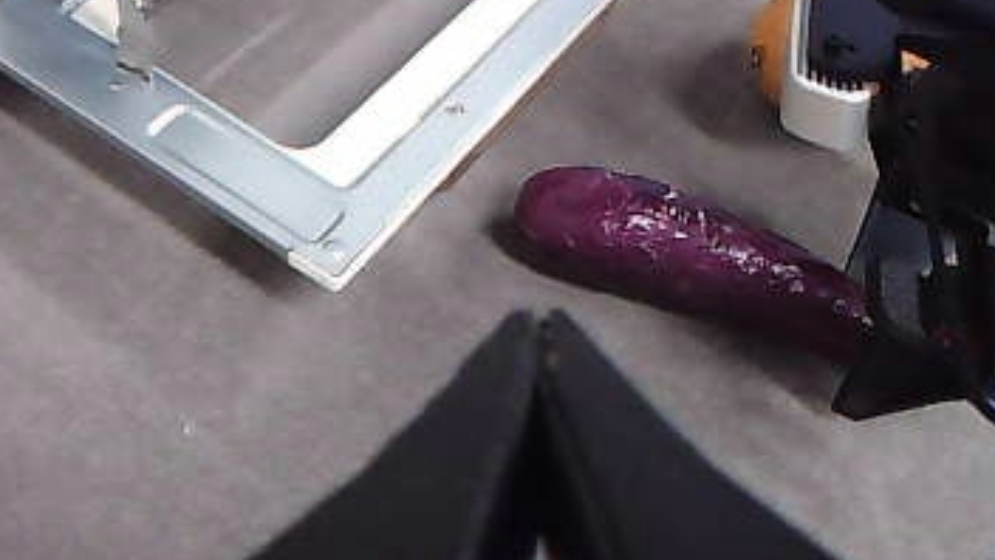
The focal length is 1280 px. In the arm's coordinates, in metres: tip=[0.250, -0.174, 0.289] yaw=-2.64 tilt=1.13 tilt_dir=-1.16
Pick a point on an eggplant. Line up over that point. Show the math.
Eggplant: pixel (631, 236)
Spot straight below the gripper: below the image
Offset right in the image ≈ 0.081 m
Offset up in the image ≈ 0.216 m
Image right, in the arm's axes = (cos(yaw), sin(yaw)) = (cos(-2.64), sin(-2.64)) = (-0.877, -0.481)
Image up, in the arm's axes = (-sin(yaw), cos(yaw)) = (0.481, -0.877)
Move = offset right × image right + offset up × image up = 0.081 × (-0.877, -0.481) + 0.216 × (0.481, -0.877) = (0.033, -0.228) m
New position = tip + move = (0.250, -0.174) + (0.033, -0.228) = (0.283, -0.402) m
Length of the move = √(0.033² + (-0.228)²) = 0.230 m
Lined up already (within 0.02 m)? 0.230 ≥ 0.02, so no
